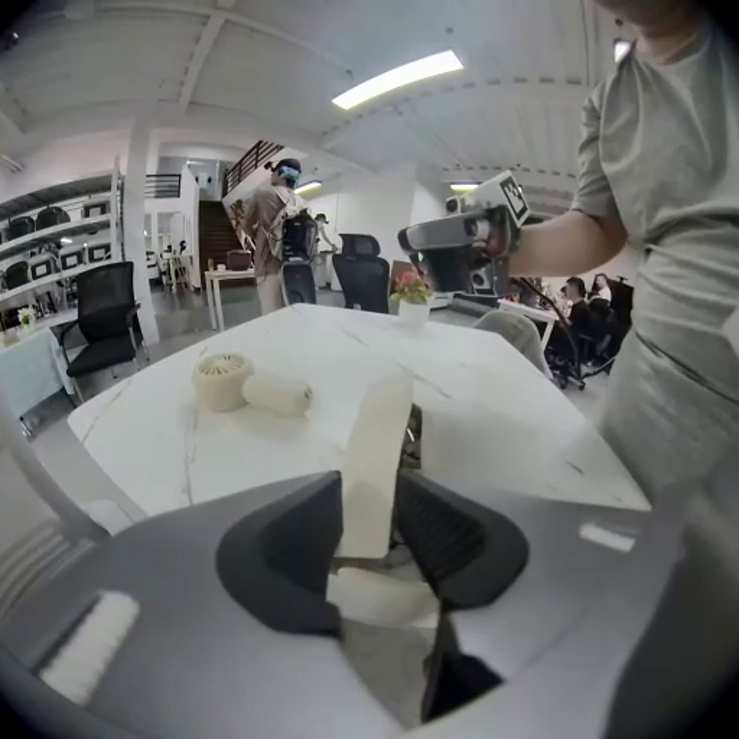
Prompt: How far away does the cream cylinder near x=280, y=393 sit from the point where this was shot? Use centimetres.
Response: I'd say 20.5 centimetres.

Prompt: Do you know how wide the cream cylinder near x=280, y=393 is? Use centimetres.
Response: Just about 3.7 centimetres.

